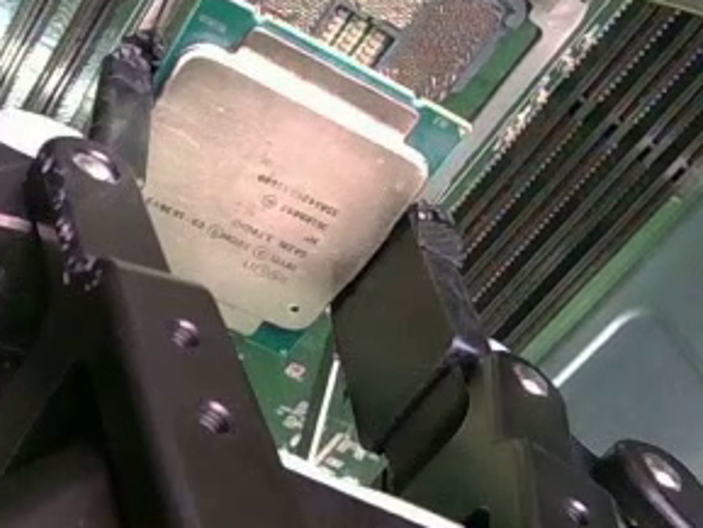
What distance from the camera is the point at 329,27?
7.55 inches

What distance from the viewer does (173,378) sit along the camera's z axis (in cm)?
7.9

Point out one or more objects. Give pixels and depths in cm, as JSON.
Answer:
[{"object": "cpu", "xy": [278, 191], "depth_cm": 14.5}]

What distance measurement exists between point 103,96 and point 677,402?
142 mm

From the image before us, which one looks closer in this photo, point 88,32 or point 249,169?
point 249,169

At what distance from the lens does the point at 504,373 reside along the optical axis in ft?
0.413

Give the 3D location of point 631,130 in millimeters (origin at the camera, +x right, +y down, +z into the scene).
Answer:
(60, -29, 219)

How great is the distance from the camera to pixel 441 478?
11.7 cm

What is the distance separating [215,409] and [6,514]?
0.064 feet

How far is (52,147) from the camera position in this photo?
0.110 m

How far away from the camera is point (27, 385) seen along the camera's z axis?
3.71 inches

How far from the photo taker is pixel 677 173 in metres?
0.223

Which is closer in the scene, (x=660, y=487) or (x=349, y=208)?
(x=660, y=487)

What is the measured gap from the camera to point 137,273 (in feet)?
0.295

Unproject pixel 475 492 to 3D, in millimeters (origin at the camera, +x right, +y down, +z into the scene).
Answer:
(13, 24, 107)

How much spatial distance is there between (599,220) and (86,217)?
0.155 meters
